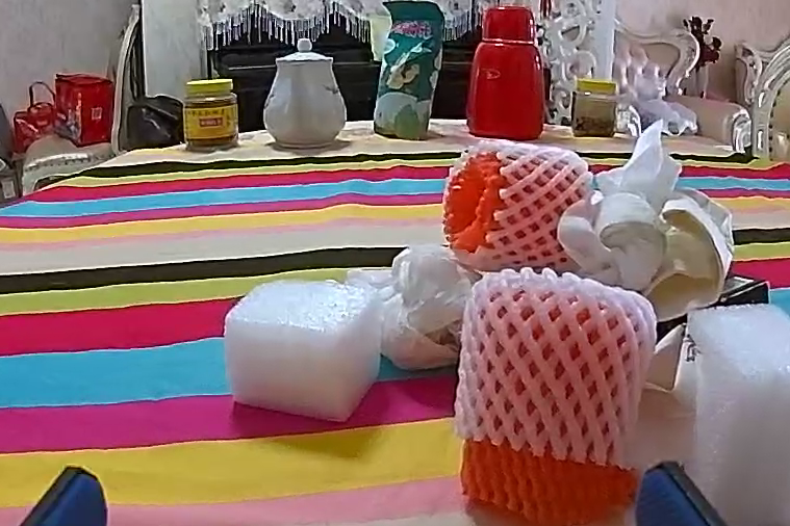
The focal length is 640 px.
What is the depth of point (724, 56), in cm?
362.5
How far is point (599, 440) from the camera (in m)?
0.225
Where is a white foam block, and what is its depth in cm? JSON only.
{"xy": [302, 343], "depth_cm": 29.6}
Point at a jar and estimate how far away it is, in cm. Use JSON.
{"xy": [209, 99], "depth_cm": 94.7}
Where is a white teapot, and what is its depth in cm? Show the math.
Position in the image: (302, 108)
Opposite edges: (270, 87), (345, 106)
Apparent size = sqrt((345 - 270)**2 + (106 - 87)**2) = 77 px
True size ~ 11.8 cm
Depth = focal length * true size / apparent size = 640 * 11.8 / 77 = 98.1 cm
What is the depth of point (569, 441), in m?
0.225
